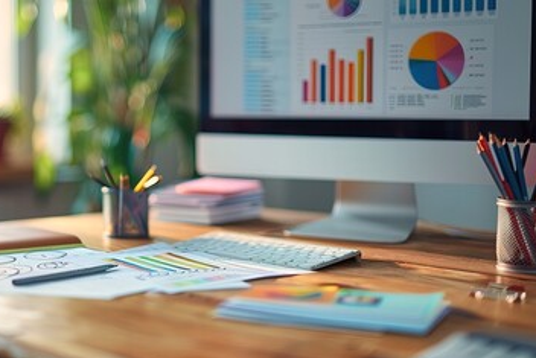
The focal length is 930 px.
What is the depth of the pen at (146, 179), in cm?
155.4
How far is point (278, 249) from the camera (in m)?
1.315
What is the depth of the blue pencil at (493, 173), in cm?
121.5
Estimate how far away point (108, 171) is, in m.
1.559
